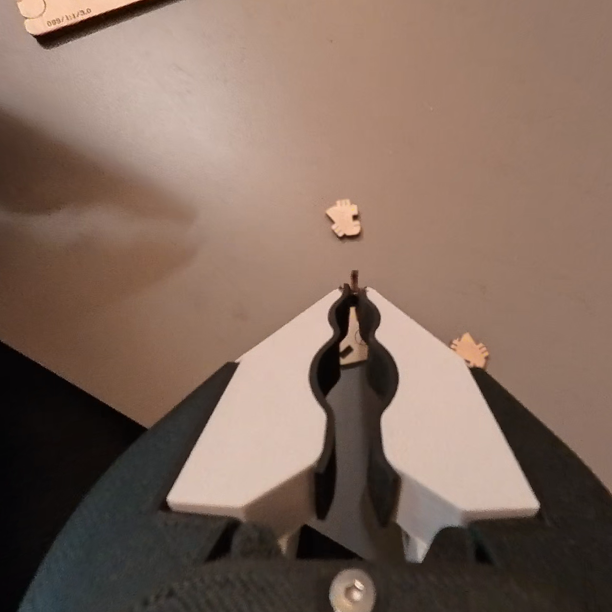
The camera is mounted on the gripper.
**I'd like the distance from the camera to the grey table at <545, 160>.**
~17.0 cm

**What's the range from the camera to pixel <478, 87>?**
~17.9 cm

**Find the depth of pixel <131, 196>.**
~19.4 cm

**Need depth of pixel <527, 125> from the camera.**
~17.3 cm

**Which one is more in the foreground, pixel <503, 448> or pixel <602, 150>?**
pixel <503, 448>

**Judging from the image, how far is the grey table at <545, 160> from pixel <503, 448>?**
~15.7 cm

**Give me the range from the camera to pixel <505, 153>.**
~17.3 cm

